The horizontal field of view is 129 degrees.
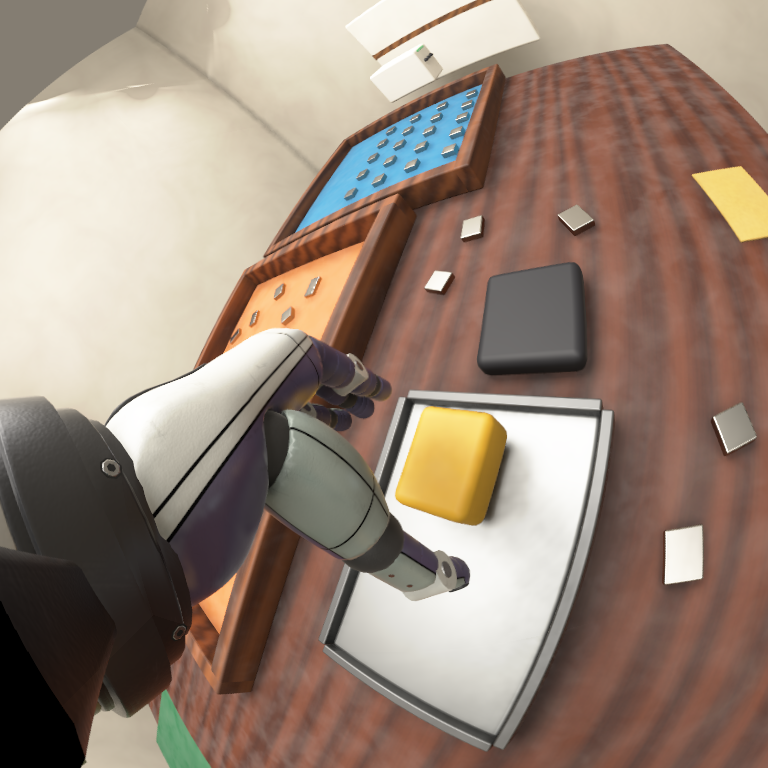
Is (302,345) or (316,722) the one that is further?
(316,722)

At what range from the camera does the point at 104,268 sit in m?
1.195

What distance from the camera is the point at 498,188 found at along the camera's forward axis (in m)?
0.423

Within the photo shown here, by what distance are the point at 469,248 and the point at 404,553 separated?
0.395 metres

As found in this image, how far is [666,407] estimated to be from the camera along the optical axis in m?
0.195

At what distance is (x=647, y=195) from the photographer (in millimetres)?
262

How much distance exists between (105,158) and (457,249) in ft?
6.370

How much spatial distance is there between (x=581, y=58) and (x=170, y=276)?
189.2cm

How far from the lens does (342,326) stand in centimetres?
41.1

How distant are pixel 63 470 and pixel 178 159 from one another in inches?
84.95

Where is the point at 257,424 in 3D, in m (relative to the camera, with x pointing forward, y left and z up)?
(0.074, 0.029, -0.009)

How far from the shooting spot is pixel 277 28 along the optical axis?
1.038 m

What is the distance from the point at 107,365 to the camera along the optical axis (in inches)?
49.31

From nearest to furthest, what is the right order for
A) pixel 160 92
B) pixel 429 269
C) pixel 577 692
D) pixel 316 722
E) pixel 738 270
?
pixel 577 692 → pixel 738 270 → pixel 316 722 → pixel 429 269 → pixel 160 92

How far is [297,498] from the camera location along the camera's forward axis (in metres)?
0.079

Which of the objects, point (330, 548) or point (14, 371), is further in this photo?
point (14, 371)

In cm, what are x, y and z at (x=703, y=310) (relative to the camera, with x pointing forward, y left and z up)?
(19.3, -26.9, 6.2)

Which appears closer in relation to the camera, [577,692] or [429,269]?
[577,692]

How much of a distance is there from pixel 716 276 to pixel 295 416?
351mm

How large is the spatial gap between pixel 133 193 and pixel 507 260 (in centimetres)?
188.3

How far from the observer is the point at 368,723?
0.209 m

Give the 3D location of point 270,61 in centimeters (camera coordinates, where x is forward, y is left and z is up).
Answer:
(125.5, 65.0, 184.6)

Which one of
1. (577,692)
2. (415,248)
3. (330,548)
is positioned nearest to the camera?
(330,548)
